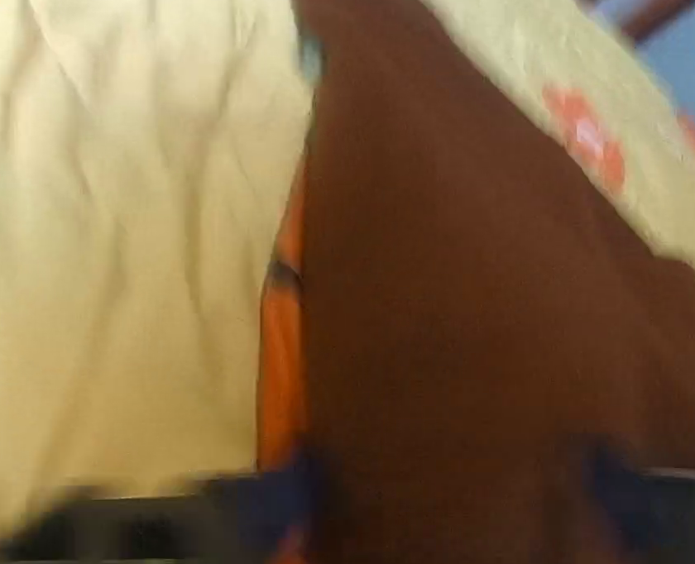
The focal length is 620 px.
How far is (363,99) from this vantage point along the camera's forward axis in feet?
0.699

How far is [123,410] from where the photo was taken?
0.136m

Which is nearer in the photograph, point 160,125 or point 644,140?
point 160,125

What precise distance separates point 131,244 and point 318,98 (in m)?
0.106

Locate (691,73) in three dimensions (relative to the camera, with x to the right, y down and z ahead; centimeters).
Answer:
(84.0, -53.8, 132.4)

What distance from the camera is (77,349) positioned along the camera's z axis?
0.136 meters

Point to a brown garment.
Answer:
(463,241)

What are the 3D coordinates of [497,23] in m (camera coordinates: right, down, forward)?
(0.109, -0.200, 0.440)

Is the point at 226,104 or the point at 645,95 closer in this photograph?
the point at 226,104

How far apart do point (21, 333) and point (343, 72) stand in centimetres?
15.4

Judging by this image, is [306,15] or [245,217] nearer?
[245,217]

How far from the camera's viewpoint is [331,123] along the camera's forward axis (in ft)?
0.718

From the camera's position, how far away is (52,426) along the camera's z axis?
12.3 centimetres

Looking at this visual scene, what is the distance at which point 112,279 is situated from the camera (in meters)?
0.150

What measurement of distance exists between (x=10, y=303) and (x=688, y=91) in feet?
5.147

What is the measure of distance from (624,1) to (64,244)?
2799mm

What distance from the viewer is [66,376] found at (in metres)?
0.131

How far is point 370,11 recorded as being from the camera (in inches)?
9.79

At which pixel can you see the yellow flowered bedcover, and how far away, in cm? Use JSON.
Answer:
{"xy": [8, 159], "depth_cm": 14.4}
